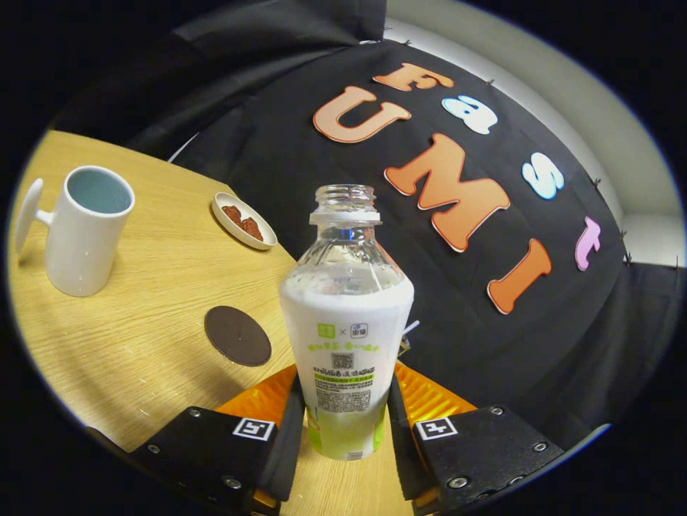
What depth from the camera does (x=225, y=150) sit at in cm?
69.6

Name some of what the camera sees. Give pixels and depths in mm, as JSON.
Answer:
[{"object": "uncapped juice bottle", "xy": [346, 337], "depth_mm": 78}, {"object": "tabletop", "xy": [169, 287], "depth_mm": 216}]

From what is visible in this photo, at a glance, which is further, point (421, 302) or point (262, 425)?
point (421, 302)

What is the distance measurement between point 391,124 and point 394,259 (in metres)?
0.498

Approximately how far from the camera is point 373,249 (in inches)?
3.65

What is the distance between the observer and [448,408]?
0.074 m

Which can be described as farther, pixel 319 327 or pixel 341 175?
pixel 341 175

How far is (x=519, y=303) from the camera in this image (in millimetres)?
578

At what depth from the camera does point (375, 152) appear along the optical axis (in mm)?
629

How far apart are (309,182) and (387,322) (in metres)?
0.651

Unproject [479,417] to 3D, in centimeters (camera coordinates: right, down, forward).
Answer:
(5.1, 6.9, 5.7)

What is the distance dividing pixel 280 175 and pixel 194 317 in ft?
1.923

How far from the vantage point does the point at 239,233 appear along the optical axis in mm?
420

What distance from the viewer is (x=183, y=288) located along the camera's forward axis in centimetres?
23.3

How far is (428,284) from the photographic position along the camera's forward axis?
0.612m

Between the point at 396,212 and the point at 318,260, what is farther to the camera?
the point at 396,212

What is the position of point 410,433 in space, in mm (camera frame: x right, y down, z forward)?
(25, 74, 60)

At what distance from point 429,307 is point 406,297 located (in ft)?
1.928
